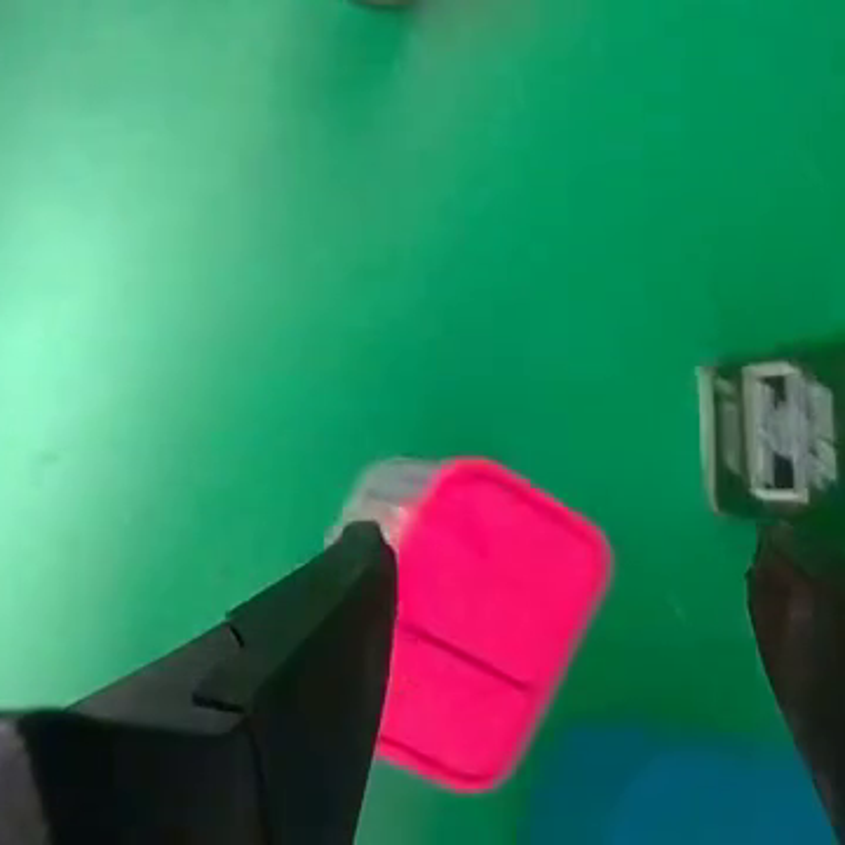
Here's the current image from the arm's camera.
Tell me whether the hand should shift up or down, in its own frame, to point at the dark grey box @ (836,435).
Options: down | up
down
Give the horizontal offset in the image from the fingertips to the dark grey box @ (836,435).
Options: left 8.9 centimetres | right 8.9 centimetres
right 8.9 centimetres
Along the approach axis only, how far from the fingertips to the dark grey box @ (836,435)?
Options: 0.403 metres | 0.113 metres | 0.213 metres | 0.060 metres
0.113 metres
